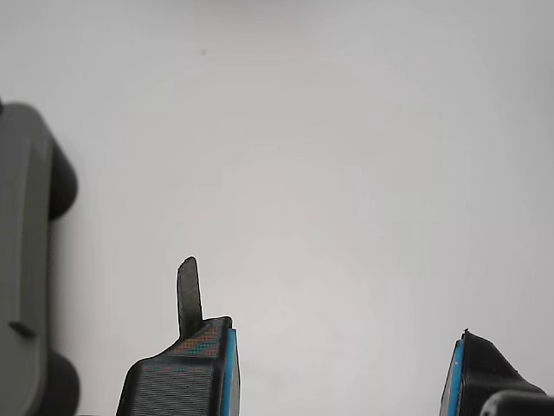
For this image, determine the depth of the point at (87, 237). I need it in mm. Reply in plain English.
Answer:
From the viewpoint of this photo, the point at (87, 237) is 307mm away.
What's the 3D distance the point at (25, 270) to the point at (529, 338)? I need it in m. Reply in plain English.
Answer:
Going straight from the point at (25, 270) to the point at (529, 338) covers 0.243m.
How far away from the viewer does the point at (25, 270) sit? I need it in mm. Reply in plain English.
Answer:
Relative to the camera, the point at (25, 270) sits at a depth of 233mm.
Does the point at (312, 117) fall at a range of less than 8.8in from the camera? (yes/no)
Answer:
no
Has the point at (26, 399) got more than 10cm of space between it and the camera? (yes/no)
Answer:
yes
